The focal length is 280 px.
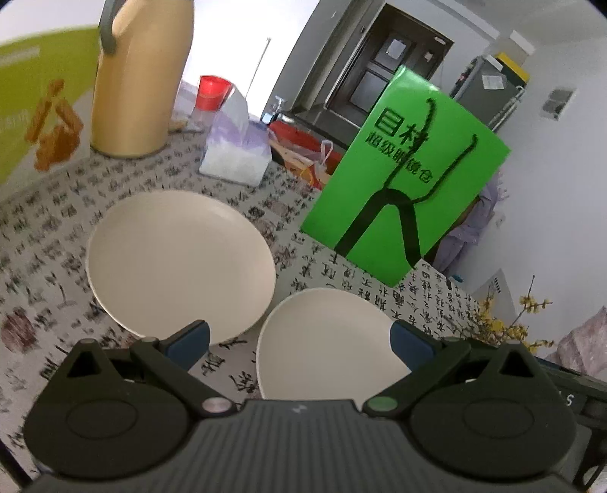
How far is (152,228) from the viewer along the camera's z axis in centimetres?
31.0

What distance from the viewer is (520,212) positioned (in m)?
1.407

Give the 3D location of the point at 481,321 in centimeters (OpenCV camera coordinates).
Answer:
(33.6, 12.8, 44.0)

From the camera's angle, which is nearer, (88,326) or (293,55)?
(88,326)

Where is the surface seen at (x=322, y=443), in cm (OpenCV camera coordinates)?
(0.4, 3.7, 4.6)

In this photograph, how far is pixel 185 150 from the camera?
1.485 feet

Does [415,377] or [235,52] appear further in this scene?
[235,52]

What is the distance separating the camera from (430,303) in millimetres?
467

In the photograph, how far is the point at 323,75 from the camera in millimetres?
3527

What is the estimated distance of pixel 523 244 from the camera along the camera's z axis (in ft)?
4.137

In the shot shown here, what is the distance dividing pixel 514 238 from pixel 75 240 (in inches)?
75.33

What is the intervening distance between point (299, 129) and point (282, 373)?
1.332 m

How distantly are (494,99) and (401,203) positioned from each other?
9.488 feet

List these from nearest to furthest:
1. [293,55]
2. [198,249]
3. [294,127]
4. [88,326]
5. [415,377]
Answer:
[415,377] → [88,326] → [198,249] → [294,127] → [293,55]

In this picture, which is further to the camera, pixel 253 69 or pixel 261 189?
pixel 253 69

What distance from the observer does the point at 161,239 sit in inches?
12.20

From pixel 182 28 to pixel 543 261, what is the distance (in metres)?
1.633

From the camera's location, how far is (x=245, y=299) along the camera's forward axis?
30.1 cm

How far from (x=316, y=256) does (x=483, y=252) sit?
1.690m

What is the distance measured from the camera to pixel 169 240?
315 millimetres

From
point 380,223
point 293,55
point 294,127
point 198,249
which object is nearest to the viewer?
point 198,249

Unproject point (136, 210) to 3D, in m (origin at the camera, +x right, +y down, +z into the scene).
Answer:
(-0.194, -0.050, 0.292)

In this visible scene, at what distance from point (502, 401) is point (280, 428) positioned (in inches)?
2.11
